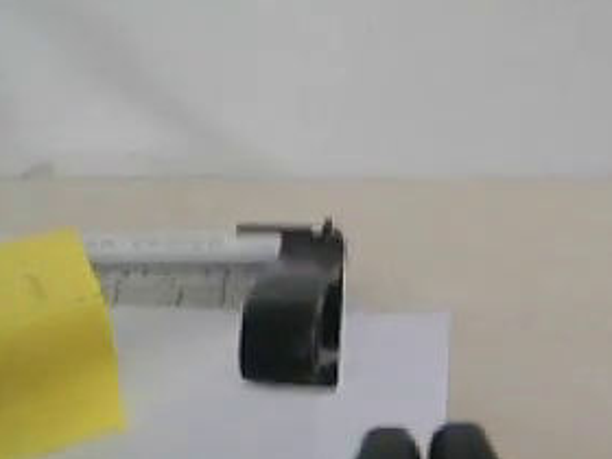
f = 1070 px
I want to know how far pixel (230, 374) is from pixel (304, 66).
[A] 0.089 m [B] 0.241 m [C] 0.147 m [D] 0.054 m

B

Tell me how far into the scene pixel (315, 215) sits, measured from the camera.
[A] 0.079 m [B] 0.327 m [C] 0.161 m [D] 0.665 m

D

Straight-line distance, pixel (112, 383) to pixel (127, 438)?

0.025 m.

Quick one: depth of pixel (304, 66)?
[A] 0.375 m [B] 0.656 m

B

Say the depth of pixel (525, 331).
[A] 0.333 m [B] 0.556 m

B

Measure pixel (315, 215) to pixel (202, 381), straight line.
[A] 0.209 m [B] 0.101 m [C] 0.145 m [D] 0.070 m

A

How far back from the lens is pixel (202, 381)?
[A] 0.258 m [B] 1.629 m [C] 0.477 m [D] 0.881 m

C

